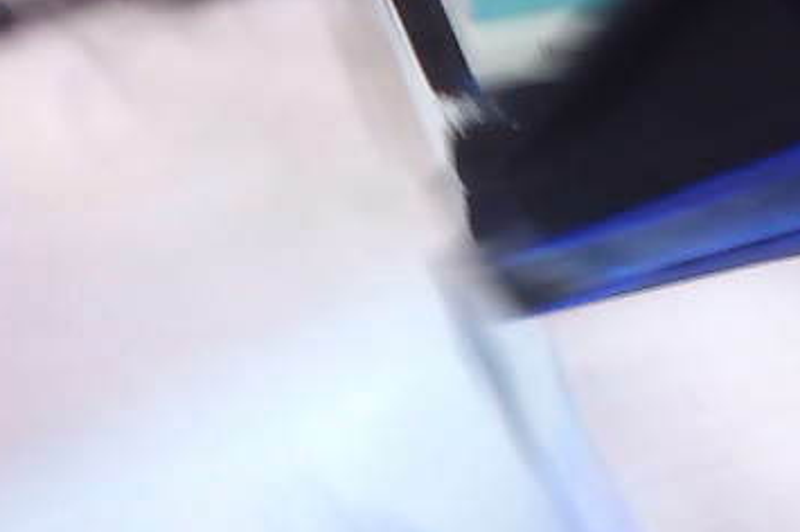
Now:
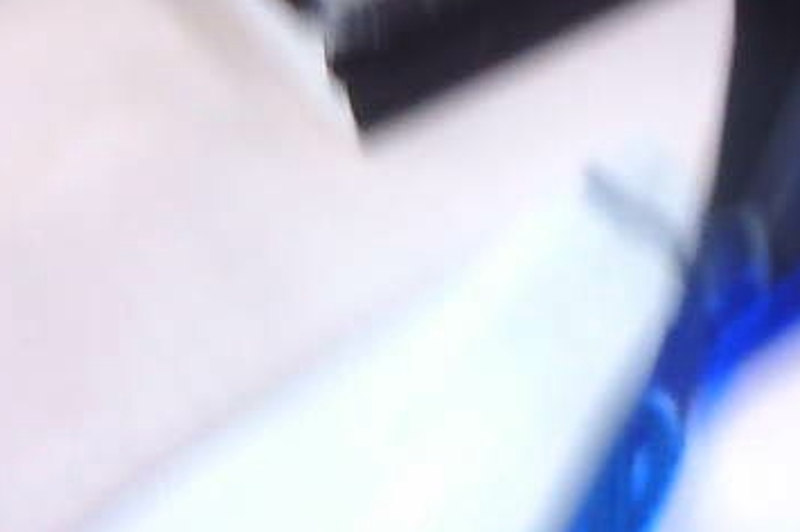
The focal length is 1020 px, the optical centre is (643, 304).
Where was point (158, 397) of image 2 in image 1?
[146, 441]
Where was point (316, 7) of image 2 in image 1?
[455, 88]
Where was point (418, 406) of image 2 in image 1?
[401, 531]
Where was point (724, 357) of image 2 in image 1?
moved
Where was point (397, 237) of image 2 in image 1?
[459, 339]
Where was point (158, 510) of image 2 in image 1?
out of view
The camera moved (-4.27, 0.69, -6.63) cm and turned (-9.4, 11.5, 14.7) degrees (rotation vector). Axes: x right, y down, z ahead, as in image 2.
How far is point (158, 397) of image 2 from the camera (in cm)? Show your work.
In image 1: (146, 441)
Lens distortion: small
Corrected for the turn = (146, 441) rotated by (9.4, -11.5, -14.7) degrees = (-86, 443)
Parallax in x = -86 - 158 = -244 px
Pixels from centre = -86 - 643 = -729 px
Depth = (focal length · move right - pixels from centre · move ahead) / parallax = (1020 · (-4.27) - (-729) · (-6.63)) / (-244) = (-4355.4 - 4833.27) / (-244) = -9188.67 / (-244) = 37.7 cm
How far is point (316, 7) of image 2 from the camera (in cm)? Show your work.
In image 1: (455, 88)
Lens distortion: small
Corrected for the turn = (455, 88) rotated by (9.4, -11.5, -14.7) degrees = (140, -24)
Parallax in x = 140 - 316 = -176 px
Pixels from centre = 140 - 643 = -503 px
Depth = (focal length · move right - pixels from centre · move ahead) / parallax = (1020 · (-4.27) - (-503) · (-6.63)) / (-176) = (-4355.4 - 3334.89) / (-176) = -7690.29 / (-176) = 43.7 cm
